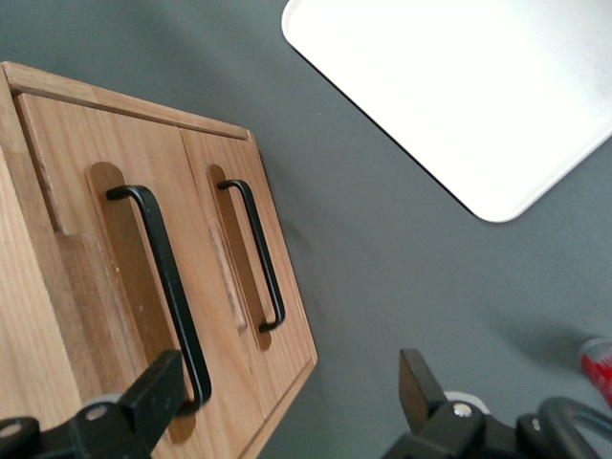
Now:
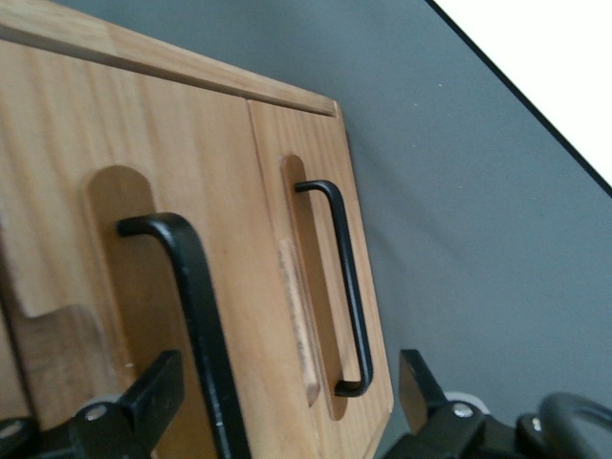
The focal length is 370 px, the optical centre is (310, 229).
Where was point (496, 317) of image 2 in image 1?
[378, 275]
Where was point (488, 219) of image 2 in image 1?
[362, 204]
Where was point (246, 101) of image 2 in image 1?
[178, 129]
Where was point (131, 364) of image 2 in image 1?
[118, 269]
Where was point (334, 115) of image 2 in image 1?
[247, 139]
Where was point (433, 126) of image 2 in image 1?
[318, 142]
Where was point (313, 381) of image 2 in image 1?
[242, 321]
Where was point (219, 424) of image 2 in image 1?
[171, 295]
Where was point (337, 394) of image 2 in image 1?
[260, 331]
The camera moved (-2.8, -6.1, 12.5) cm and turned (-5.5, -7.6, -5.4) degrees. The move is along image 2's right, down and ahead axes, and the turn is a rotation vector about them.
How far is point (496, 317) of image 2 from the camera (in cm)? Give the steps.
Same point in image 1: (378, 275)
Lens distortion: small
With the camera's turn undone = (378, 275) rotated by (5.5, 7.6, 5.4) degrees = (426, 249)
Disparity in x = 426 - 496 = -70 px
Pixels from centre = 426 - 310 = 116 px
Depth = (focal length * move right - pixels from centre * move ahead) / disparity = (370 * (-2.8) - 116 * 12.5) / (-70) = (-1036 - 1450) / (-70) = -2486 / (-70) = 35.5 cm
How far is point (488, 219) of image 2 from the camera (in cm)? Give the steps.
Same point in image 1: (362, 204)
Lens distortion: small
With the camera's turn undone = (362, 204) rotated by (5.5, 7.6, 5.4) degrees = (418, 174)
Disparity in x = 418 - 488 = -70 px
Pixels from centre = 418 - 310 = 108 px
Depth = (focal length * move right - pixels from centre * move ahead) / disparity = (370 * (-2.8) - 108 * 12.5) / (-70) = (-1036 - 1350) / (-70) = -2386 / (-70) = 34.1 cm
